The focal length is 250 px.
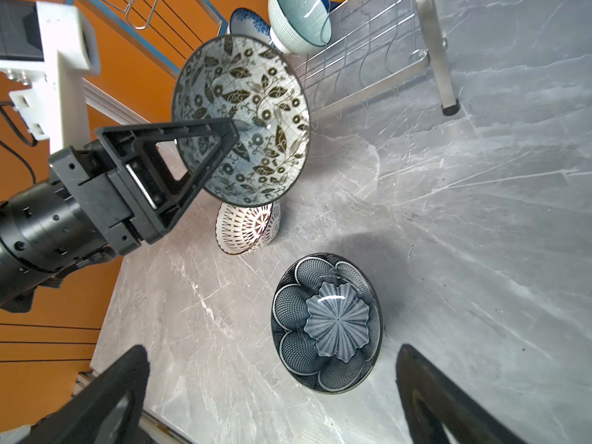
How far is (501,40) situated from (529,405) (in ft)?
1.072

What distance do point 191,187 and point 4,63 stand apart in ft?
0.409

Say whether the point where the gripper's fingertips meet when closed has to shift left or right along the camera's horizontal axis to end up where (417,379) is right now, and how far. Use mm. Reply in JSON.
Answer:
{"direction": "right", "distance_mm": 49}

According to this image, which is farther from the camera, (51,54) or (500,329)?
(500,329)

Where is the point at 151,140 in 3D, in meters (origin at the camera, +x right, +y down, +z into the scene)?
(-0.091, -0.048, 0.146)

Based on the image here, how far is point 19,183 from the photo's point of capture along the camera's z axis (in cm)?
56.1

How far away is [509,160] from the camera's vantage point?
9.94 inches

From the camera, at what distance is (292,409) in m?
0.287

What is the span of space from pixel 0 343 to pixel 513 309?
3.027ft

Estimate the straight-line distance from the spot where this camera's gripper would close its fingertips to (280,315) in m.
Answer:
0.183

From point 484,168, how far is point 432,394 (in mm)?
249

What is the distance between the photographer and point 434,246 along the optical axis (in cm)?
26.2

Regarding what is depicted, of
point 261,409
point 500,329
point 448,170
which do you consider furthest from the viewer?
point 261,409

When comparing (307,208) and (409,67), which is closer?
(409,67)

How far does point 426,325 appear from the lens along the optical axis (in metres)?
0.244

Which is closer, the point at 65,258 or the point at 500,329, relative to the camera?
the point at 65,258

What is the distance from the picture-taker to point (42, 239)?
14.5 cm

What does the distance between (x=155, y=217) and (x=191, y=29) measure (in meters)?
0.618

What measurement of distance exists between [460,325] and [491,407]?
0.054m

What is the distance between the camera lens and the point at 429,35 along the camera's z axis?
8.96 inches

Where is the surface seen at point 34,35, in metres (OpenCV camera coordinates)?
(-0.155, -0.103, 0.130)

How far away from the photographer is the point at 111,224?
14.1 centimetres

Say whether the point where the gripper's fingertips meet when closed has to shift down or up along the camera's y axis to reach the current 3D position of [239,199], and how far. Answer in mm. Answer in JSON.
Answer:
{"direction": "up", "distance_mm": 67}

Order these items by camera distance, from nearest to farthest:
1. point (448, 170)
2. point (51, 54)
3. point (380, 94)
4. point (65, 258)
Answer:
point (51, 54)
point (65, 258)
point (448, 170)
point (380, 94)

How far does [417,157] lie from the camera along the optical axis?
11.90 inches

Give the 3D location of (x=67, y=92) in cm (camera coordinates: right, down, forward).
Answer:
(-14.8, -7.8, 14.5)

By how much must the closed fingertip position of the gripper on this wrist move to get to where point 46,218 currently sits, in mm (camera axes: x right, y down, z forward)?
(-152, -51, 49)
